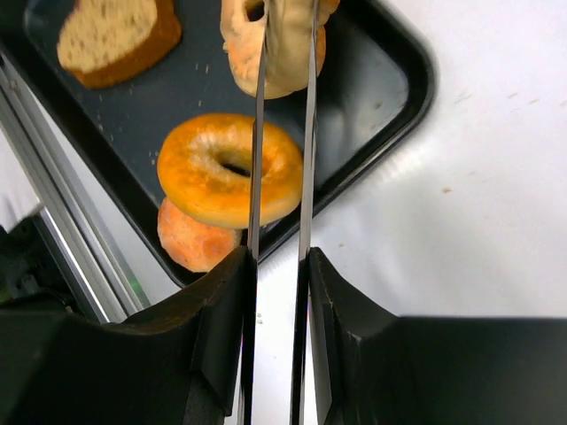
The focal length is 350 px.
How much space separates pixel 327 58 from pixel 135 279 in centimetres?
24.1

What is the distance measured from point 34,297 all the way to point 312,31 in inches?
12.52

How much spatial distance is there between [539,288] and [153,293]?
0.288 m

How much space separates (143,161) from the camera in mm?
291

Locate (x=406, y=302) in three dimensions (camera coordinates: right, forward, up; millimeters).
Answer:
(79, 239, -64)

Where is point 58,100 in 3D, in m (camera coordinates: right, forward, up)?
(-0.203, 0.300, 0.096)

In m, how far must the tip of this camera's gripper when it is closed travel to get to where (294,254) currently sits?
0.111

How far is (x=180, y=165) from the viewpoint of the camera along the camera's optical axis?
0.691 feet

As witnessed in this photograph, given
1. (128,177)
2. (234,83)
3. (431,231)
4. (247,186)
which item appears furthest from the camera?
(128,177)

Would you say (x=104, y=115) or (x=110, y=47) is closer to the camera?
(x=110, y=47)

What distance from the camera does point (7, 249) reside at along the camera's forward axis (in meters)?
0.334

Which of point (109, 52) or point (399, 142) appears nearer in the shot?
point (399, 142)

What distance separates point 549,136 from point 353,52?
134 millimetres

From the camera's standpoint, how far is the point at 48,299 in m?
0.305

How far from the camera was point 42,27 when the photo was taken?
1.033 ft

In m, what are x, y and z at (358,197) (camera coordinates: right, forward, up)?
(0.047, 0.244, 0.009)

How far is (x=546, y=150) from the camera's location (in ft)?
0.692

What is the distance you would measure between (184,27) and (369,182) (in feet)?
0.631

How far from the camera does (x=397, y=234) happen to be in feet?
0.781

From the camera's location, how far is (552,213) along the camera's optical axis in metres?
0.212

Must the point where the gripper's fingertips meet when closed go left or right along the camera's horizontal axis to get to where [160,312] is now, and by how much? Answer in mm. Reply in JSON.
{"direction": "left", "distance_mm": 24}

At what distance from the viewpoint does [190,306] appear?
83 mm

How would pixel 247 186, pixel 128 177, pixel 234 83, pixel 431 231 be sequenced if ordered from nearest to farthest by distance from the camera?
pixel 247 186 → pixel 431 231 → pixel 234 83 → pixel 128 177

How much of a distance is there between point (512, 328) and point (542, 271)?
0.749 feet

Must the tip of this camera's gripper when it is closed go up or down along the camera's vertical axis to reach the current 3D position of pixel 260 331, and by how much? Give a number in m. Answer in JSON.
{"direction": "down", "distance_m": 0.076}

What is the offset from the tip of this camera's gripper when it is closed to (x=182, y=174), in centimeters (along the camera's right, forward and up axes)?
(-6.0, 5.9, 4.0)

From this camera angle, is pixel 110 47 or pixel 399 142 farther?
pixel 110 47
